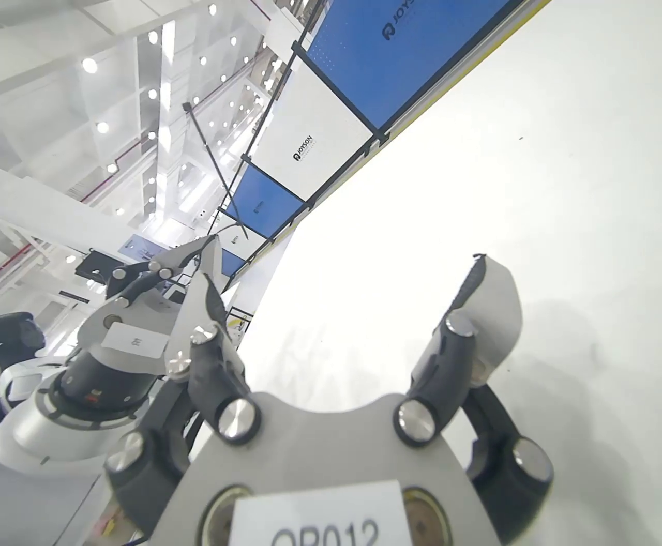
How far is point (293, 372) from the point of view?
0.301 metres

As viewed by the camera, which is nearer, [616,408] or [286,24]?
[616,408]

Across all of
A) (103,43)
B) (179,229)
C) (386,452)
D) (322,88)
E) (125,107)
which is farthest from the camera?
(179,229)

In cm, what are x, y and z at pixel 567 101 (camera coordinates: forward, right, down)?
(18.2, 17.4, -12.3)

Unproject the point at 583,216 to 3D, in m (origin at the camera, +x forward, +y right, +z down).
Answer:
(0.135, 0.138, -0.023)

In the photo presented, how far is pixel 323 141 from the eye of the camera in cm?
236.2

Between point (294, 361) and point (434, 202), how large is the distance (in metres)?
0.270

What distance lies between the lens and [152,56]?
370.5 centimetres

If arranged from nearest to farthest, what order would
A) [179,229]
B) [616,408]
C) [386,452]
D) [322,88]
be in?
1. [386,452]
2. [616,408]
3. [322,88]
4. [179,229]

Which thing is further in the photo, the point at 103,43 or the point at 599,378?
the point at 103,43

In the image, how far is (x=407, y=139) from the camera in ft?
1.317

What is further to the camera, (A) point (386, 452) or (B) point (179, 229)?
(B) point (179, 229)

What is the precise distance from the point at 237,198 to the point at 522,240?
3.239 metres

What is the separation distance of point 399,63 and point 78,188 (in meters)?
5.146

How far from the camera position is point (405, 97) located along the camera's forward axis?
74.66 inches

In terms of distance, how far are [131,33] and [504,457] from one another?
515.5cm

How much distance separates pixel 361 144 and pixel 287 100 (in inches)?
31.14

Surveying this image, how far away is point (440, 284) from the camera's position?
190 millimetres

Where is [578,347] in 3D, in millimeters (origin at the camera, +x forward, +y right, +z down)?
(110, 111, 43)

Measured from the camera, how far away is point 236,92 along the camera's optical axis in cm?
492.5

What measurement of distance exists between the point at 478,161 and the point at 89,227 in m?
4.337

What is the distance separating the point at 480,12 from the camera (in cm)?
143.3

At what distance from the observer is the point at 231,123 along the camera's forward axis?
5.014 m
